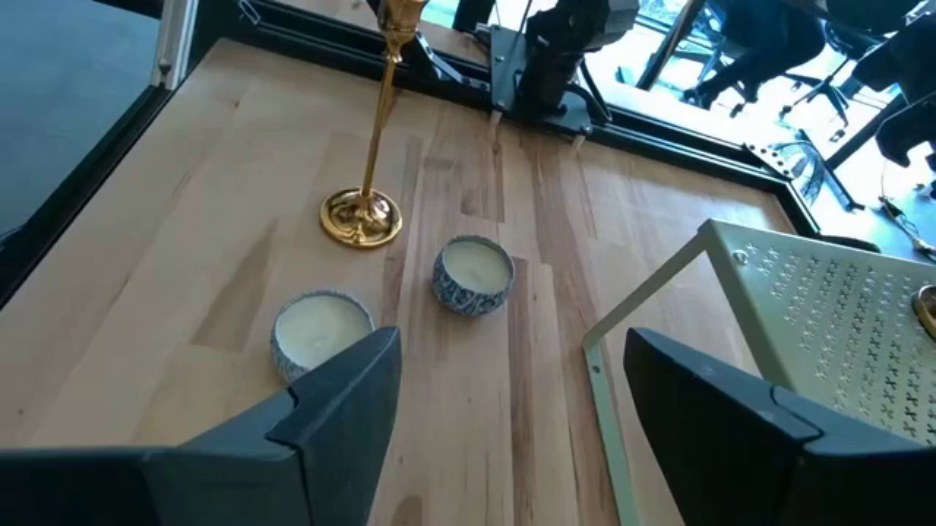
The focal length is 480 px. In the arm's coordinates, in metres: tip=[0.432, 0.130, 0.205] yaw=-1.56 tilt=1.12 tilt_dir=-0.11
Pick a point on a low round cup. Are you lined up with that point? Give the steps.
Low round cup: pixel (470, 301)
Where the gripper would land if lowered straight down: below the image
Error right in the image ≈ 0.028 m
Error up in the image ≈ 0.157 m
Image right, in the arm's axes = (cos(yaw), sin(yaw)) = (cos(-1.56), sin(-1.56)) = (0.011, -1.000)
Image up, in the arm's axes = (-sin(yaw), cos(yaw)) = (1.000, 0.011)
Move = error right × image right + error up × image up = 0.028 × (0.011, -1.000) + 0.157 × (1.000, 0.011) = (0.157, -0.026) m
New position = tip + move = (0.432, 0.130) + (0.157, -0.026) = (0.589, 0.104) m
Length of the move = √(0.157² + (-0.026)²) = 0.159 m
Lined up (within 0.02 m)? 0.159 ≥ 0.02, so no
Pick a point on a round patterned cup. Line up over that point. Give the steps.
Round patterned cup: pixel (473, 271)
Where the gripper would land if lowered straight down: below the image
Error right in the image ≈ 0.028 m
Error up in the image ≈ 0.181 m
Image right, in the arm's axes = (cos(yaw), sin(yaw)) = (cos(-1.56), sin(-1.56)) = (0.011, -1.000)
Image up, in the arm's axes = (-sin(yaw), cos(yaw)) = (1.000, 0.011)
Move = error right × image right + error up × image up = 0.028 × (0.011, -1.000) + 0.181 × (1.000, 0.011) = (0.181, -0.026) m
New position = tip + move = (0.432, 0.130) + (0.181, -0.026) = (0.613, 0.104) m
Length of the move = √(0.181² + (-0.026)²) = 0.183 m
Lined up already (within 0.02 m)? 0.183 ≥ 0.02, so no
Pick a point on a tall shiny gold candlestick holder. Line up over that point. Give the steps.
Tall shiny gold candlestick holder: pixel (359, 214)
Where the gripper would land if lowered straight down: below the image
Error right in the image ≈ -0.066 m
Error up in the image ≈ 0.230 m
Image right, in the arm's axes = (cos(yaw), sin(yaw)) = (cos(-1.56), sin(-1.56)) = (0.011, -1.000)
Image up, in the arm's axes = (-sin(yaw), cos(yaw)) = (1.000, 0.011)
Move = error right × image right + error up × image up = -0.066 × (0.011, -1.000) + 0.230 × (1.000, 0.011) = (0.229, 0.069) m
New position = tip + move = (0.432, 0.130) + (0.229, 0.069) = (0.661, 0.199) m
Length of the move = √(0.229² + 0.069²) = 0.239 m
Lined up already (within 0.02 m)? 0.239 ≥ 0.02, so no
